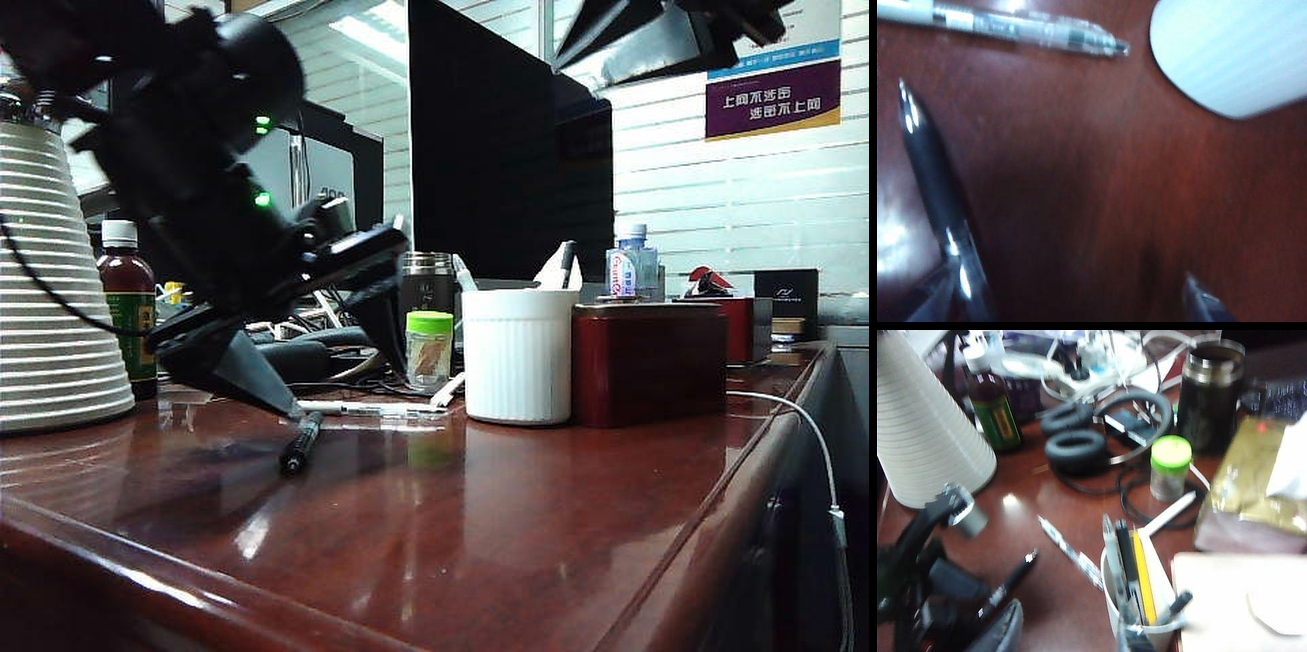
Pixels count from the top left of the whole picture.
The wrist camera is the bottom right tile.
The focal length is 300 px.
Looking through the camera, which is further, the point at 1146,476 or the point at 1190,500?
the point at 1146,476

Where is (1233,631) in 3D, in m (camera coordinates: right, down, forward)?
(0.102, 0.106, 0.228)

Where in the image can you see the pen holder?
(1111, 599)

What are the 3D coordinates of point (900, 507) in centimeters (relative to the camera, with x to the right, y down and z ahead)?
(-30.7, 2.8, 48.2)

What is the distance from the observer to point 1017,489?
48.8cm

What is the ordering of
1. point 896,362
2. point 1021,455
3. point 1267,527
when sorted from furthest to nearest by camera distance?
point 1021,455, point 896,362, point 1267,527

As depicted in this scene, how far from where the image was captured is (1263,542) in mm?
313

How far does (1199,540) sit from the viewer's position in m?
0.361

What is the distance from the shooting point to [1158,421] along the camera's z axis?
1.786 feet

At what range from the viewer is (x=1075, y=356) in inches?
26.41

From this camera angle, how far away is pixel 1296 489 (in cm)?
29.9

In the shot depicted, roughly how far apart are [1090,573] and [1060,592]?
0.042 m

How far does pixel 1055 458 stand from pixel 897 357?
23.2 centimetres

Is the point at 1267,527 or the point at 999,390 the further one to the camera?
the point at 999,390

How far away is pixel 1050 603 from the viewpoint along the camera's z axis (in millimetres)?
352

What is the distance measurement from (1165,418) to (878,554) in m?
0.418

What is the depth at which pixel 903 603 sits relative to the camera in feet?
0.787

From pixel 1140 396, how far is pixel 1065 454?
7.74 inches
